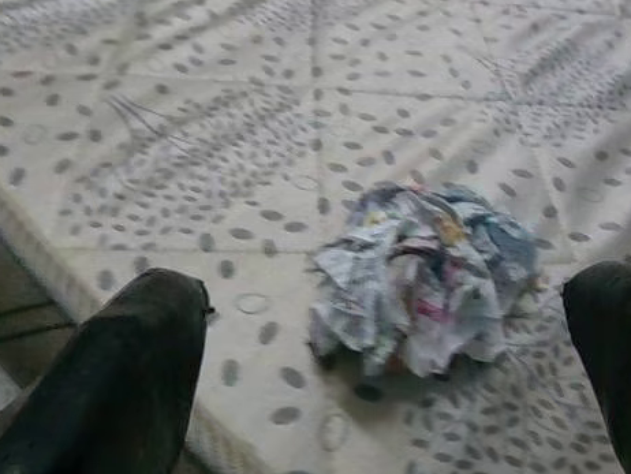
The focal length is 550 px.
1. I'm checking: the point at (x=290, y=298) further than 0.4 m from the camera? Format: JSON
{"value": false}
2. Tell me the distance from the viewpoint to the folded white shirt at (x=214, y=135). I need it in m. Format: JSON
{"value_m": null}
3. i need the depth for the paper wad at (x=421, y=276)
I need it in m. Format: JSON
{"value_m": 0.155}
